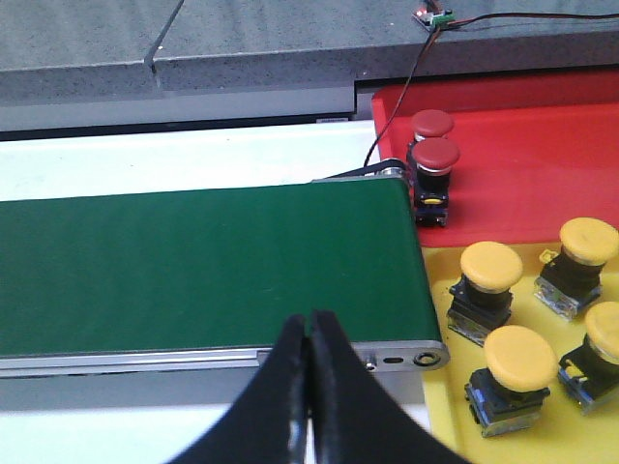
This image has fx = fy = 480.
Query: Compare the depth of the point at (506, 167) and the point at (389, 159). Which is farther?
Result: the point at (506, 167)
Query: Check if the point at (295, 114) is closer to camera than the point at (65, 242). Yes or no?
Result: no
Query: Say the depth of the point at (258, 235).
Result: 13.9 inches
